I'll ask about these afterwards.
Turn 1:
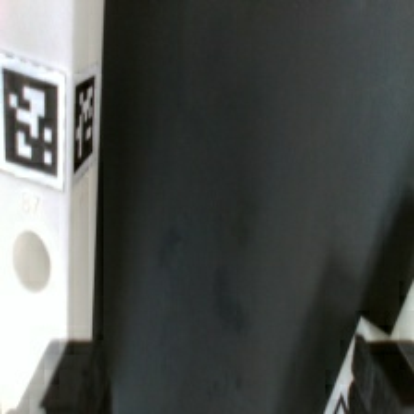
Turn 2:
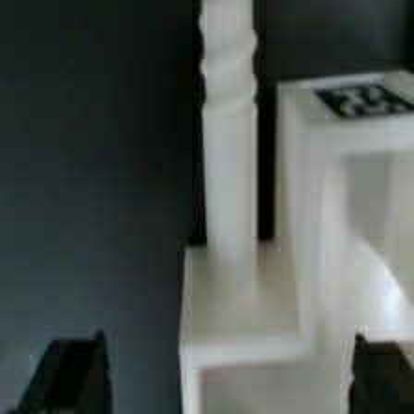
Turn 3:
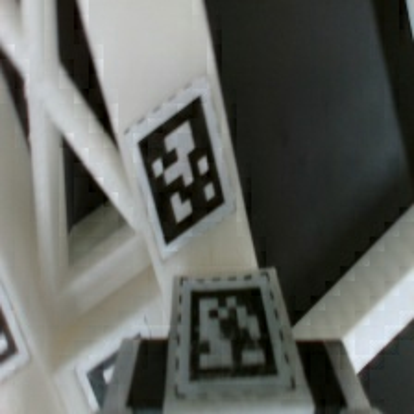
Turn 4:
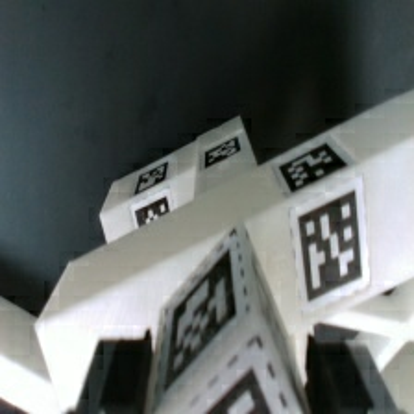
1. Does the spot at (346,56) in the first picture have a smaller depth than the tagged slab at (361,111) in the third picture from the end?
Nope
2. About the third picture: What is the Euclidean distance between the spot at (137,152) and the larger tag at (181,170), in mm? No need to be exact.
14
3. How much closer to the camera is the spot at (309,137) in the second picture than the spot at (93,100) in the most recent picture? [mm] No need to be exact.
127
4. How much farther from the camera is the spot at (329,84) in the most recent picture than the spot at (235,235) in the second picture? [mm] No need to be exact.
112
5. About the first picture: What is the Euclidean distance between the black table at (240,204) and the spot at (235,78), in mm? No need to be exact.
35
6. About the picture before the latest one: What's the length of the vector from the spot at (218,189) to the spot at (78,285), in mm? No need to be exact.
55
